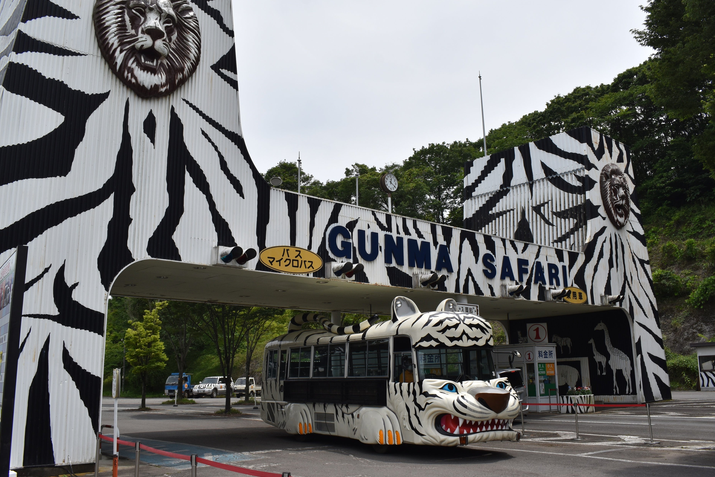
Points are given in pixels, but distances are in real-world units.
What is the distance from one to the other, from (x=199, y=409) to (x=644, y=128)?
4403 cm

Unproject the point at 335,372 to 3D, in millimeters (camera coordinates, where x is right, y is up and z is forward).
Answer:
(-528, -3266, 14556)

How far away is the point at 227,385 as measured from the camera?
28314 millimetres

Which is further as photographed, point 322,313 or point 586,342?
point 586,342

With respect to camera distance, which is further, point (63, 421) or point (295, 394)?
point (295, 394)

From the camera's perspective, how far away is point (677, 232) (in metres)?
47.6

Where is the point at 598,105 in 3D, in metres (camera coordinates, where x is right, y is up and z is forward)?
(20.66, 11.39, 51.32)

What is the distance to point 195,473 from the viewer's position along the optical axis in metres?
6.83

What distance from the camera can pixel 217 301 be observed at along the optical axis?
65.9 ft

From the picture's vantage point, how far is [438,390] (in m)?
11.8

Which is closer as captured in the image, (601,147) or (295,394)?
(295,394)

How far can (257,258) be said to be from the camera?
14.4m

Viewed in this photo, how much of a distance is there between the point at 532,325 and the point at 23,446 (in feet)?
73.6

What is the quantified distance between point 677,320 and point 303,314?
32799 mm

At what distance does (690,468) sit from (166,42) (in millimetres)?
13436

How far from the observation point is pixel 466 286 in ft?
64.4

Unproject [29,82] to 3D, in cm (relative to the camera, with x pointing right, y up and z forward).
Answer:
(-644, 306, 1169)

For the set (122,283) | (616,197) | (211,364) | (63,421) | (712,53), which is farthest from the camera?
(211,364)

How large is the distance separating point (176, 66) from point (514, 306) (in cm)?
1623

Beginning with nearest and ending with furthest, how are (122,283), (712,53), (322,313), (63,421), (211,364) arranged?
(63,421) < (712,53) < (122,283) < (322,313) < (211,364)

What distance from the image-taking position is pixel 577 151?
88.1 feet

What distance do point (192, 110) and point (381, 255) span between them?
6.62 metres

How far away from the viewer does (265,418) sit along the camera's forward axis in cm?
1774
